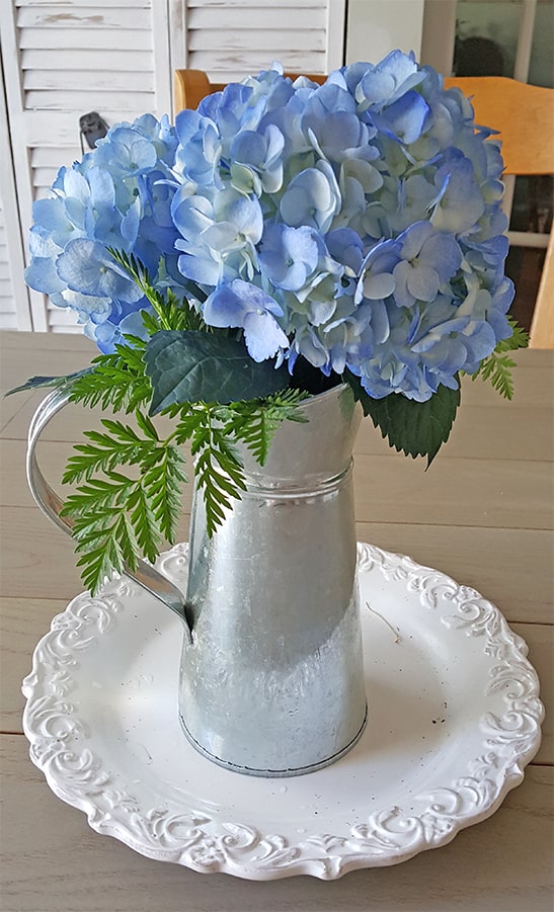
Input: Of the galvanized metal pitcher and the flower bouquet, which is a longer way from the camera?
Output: The galvanized metal pitcher
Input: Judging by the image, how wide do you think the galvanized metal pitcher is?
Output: 193 mm
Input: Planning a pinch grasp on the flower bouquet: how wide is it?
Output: 291 mm
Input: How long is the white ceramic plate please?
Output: 339 mm
